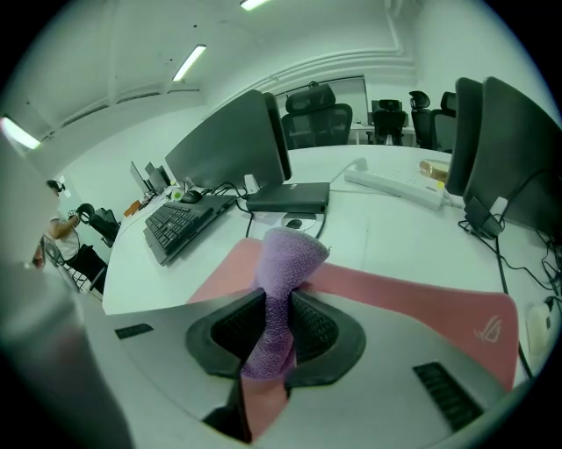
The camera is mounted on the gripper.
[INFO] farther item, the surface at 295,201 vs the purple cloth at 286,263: The surface at 295,201
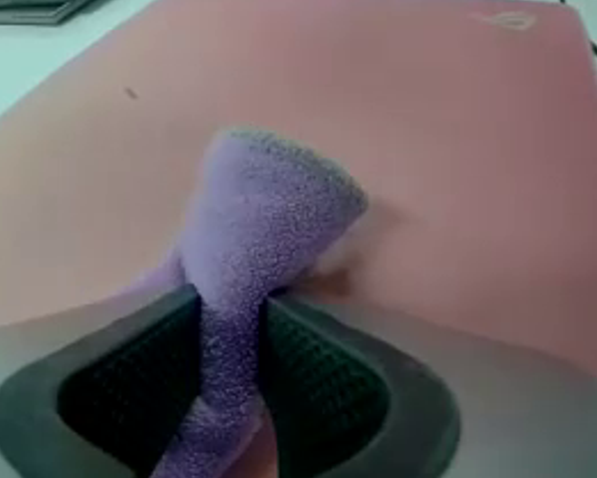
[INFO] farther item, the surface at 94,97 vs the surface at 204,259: The surface at 94,97
